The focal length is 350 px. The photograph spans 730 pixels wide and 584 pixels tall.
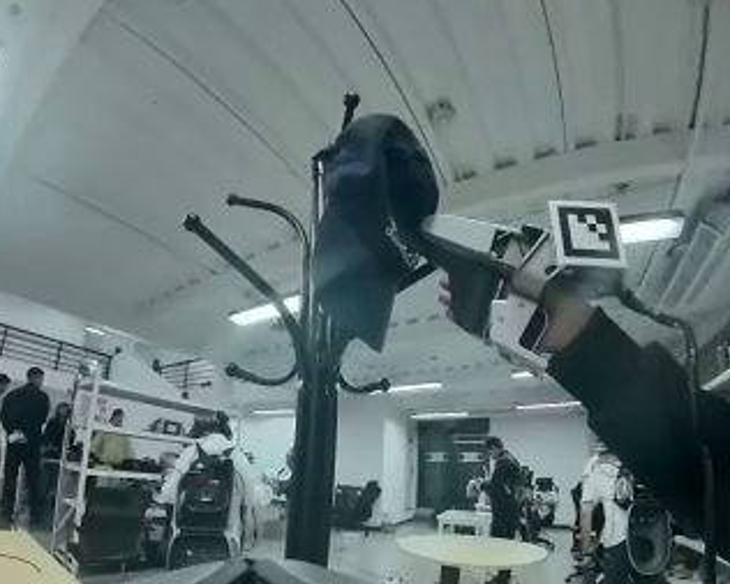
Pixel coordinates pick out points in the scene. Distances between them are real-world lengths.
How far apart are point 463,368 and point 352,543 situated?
308.4cm

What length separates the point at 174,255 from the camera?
8.522 feet

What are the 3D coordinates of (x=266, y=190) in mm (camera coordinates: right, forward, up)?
(-577, 2177, 653)

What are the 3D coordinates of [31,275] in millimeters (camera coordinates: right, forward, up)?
(-3061, 2403, 389)

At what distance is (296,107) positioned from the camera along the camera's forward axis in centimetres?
171.5

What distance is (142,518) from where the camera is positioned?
174.1cm

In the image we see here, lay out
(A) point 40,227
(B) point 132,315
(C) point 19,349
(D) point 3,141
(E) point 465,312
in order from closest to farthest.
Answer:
1. (E) point 465,312
2. (D) point 3,141
3. (A) point 40,227
4. (B) point 132,315
5. (C) point 19,349

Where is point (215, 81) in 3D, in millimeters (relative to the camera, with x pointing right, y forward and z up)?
(-613, 1517, 1027)

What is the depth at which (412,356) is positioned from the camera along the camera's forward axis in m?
4.934

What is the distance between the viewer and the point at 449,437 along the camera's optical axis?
5598 mm

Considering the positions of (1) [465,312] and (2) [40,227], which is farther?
(2) [40,227]

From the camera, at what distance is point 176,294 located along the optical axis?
10.067 feet

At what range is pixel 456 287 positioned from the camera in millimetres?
390

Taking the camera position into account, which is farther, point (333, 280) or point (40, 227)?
point (40, 227)

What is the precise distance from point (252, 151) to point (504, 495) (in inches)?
145.48

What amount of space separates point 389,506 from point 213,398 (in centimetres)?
323.1

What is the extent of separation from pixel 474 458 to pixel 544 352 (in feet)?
19.411

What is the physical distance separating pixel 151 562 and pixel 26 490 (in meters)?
2.022

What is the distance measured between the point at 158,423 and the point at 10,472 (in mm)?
1845

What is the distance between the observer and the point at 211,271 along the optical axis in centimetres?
286.9

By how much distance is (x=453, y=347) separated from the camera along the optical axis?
4710 millimetres

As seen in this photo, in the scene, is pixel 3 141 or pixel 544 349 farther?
pixel 3 141

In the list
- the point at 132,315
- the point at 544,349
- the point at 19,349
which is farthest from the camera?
the point at 19,349
